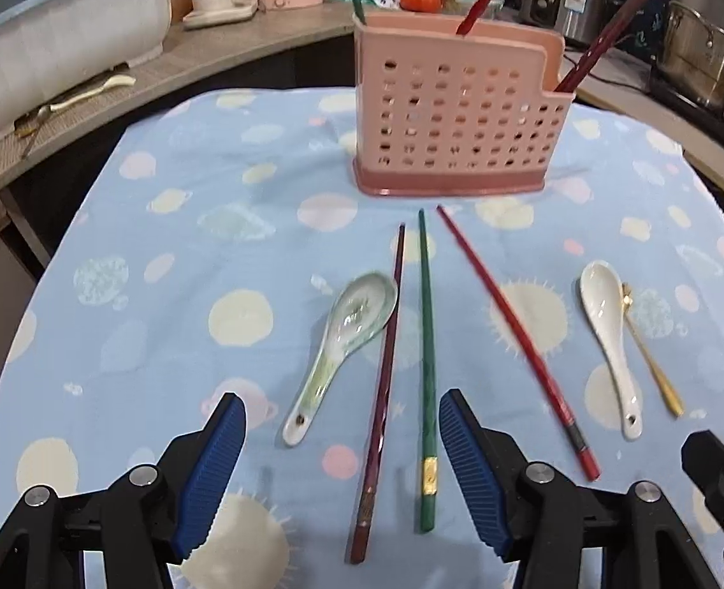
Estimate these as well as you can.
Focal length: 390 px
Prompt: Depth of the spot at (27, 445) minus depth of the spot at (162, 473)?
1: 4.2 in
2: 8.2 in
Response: 1

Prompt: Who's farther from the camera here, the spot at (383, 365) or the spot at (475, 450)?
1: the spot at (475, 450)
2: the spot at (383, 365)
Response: 2

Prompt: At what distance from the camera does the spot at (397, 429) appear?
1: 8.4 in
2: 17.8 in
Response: 1

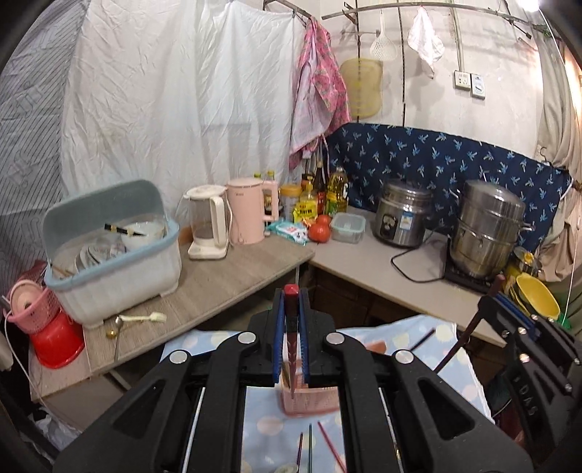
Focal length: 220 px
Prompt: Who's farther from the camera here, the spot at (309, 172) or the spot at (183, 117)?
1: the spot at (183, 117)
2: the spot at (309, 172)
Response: 2

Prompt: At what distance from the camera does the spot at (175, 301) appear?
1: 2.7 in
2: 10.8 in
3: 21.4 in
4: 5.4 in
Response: 3

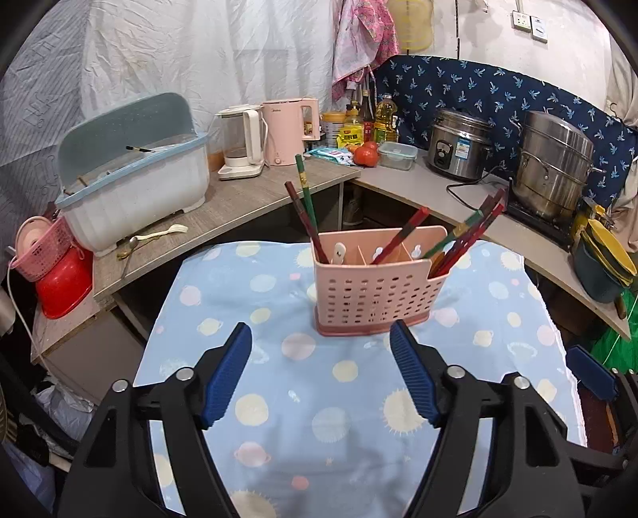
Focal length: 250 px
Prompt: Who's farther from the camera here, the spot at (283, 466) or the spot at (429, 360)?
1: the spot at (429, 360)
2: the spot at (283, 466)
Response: 2

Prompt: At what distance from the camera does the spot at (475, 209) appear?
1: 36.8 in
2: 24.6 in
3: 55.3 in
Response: 2

